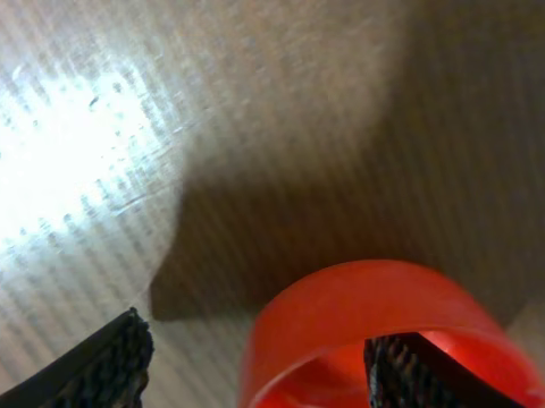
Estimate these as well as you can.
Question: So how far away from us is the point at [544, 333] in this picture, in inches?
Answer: The camera is 4.4 inches from the point at [544, 333].

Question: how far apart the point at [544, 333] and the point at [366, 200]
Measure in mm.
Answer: Best guess: 72 millimeters.

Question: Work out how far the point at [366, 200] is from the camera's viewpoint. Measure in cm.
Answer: Approximately 9.2 centimeters.

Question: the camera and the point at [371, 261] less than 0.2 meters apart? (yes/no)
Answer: Yes

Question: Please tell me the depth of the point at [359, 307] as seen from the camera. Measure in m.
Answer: 0.079 meters, roughly.

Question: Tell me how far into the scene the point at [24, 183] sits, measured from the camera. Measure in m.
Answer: 0.086 meters or so.

